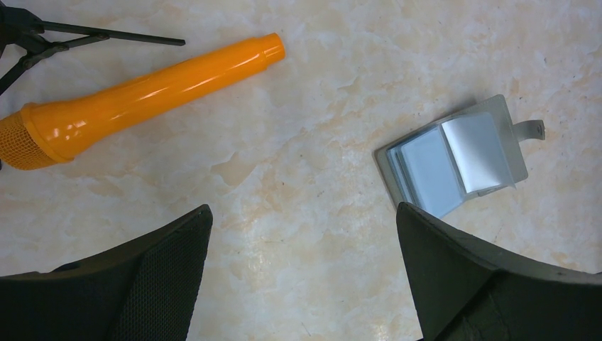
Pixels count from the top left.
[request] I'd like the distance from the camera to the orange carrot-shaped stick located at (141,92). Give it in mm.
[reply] 245 mm
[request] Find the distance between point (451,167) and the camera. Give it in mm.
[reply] 342 mm
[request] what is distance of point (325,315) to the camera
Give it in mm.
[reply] 334 mm
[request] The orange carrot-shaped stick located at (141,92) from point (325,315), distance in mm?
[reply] 283 mm
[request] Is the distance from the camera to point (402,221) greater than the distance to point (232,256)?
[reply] no
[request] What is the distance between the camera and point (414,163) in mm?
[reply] 326 mm
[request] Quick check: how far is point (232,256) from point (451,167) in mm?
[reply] 255 mm
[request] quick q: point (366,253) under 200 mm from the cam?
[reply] no
